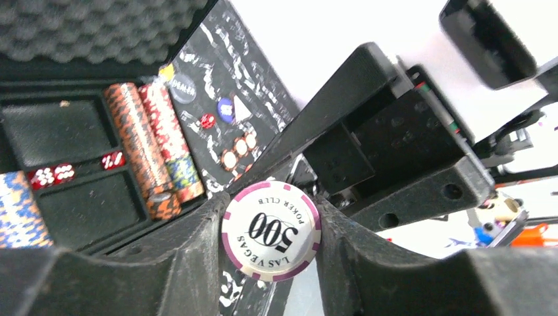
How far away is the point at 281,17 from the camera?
2.274 feet

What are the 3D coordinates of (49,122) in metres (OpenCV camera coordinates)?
(-0.249, -0.043, 0.311)

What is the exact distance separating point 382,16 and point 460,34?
597mm

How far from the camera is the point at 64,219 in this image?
11.86 inches

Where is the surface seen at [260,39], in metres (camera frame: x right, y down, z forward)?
(-0.033, -0.308, 0.723)

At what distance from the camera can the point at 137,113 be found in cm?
35.6

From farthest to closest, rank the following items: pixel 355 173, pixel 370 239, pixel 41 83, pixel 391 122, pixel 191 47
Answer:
pixel 191 47 → pixel 41 83 → pixel 355 173 → pixel 391 122 → pixel 370 239

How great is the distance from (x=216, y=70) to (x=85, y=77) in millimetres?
272

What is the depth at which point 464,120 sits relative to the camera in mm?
137

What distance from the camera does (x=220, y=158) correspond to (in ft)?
1.688

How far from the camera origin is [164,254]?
7.2 cm

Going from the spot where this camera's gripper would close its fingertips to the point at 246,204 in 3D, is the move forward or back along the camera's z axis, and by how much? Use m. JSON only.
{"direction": "back", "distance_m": 0.036}

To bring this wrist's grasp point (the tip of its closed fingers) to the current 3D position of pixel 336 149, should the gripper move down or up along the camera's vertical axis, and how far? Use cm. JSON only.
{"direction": "up", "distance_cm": 2.5}

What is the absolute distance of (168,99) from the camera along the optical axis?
0.402 m

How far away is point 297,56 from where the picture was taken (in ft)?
2.454

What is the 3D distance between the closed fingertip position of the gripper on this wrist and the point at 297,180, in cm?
54.5

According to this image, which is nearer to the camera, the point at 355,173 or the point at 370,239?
the point at 370,239

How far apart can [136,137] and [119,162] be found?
3.6 centimetres

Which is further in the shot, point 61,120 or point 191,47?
point 191,47

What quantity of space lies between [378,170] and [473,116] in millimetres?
54

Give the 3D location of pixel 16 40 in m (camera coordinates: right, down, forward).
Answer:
(-0.238, -0.111, 0.260)

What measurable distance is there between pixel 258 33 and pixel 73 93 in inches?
19.89

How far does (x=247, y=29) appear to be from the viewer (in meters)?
0.683

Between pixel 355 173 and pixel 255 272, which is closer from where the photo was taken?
pixel 255 272

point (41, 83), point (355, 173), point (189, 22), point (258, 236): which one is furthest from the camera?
point (189, 22)

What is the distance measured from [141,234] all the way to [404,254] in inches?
12.97

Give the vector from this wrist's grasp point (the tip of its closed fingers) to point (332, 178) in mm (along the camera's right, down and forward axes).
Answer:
(41, -6, 41)
